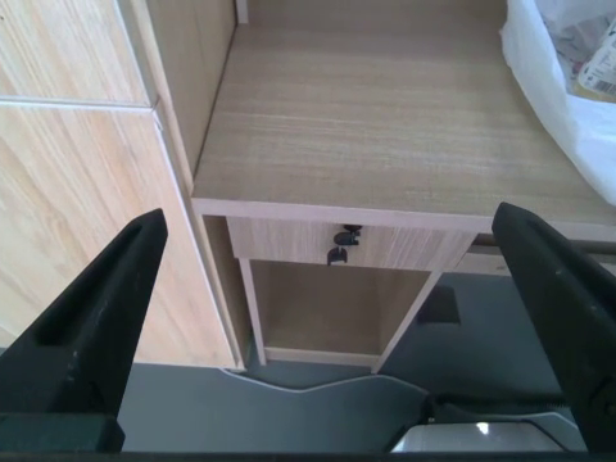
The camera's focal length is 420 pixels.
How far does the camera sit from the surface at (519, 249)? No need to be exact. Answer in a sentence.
The surface at (519, 249) sits 12 cm from the camera.
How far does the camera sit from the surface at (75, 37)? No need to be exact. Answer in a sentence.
The surface at (75, 37) sits 28 cm from the camera.
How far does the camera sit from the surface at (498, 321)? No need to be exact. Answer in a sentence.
The surface at (498, 321) sits 112 cm from the camera.
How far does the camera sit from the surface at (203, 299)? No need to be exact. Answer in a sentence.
The surface at (203, 299) sits 64 cm from the camera.
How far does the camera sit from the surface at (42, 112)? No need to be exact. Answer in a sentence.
The surface at (42, 112) sits 34 cm from the camera.
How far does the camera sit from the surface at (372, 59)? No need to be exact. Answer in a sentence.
The surface at (372, 59) sits 57 cm from the camera.
